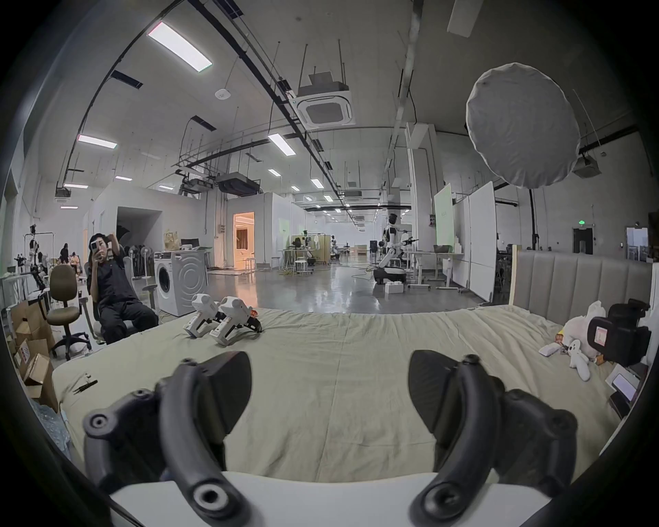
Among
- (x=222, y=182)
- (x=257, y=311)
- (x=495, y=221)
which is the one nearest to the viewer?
(x=257, y=311)

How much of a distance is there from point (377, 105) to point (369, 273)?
16.028 ft

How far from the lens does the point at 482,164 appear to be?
203.86 inches

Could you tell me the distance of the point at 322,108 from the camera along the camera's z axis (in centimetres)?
264.9

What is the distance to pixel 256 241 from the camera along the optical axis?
6.988 meters

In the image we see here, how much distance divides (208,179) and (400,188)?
7.375 metres

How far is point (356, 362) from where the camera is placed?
0.568 metres

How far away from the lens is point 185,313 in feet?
6.562

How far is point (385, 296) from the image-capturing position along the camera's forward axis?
10.626ft

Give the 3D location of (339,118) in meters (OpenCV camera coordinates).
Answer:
(0.184, -2.695, 2.952)

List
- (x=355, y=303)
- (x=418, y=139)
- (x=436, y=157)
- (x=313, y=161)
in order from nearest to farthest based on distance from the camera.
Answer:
1. (x=355, y=303)
2. (x=418, y=139)
3. (x=436, y=157)
4. (x=313, y=161)

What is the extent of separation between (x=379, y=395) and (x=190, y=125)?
25.454ft

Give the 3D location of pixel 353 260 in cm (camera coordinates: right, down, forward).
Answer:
(84.7, -13.5, 692.9)

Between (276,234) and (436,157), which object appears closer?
(436,157)

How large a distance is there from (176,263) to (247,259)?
5.060 metres

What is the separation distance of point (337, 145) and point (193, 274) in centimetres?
652.0

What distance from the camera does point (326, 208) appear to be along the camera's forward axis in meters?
7.226

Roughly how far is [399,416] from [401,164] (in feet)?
24.450

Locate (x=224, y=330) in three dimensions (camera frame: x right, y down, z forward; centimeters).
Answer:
(-41.7, 26.3, 66.8)

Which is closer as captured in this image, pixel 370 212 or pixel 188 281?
pixel 188 281

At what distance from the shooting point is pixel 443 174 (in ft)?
18.075

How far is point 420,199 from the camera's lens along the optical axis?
5279 millimetres
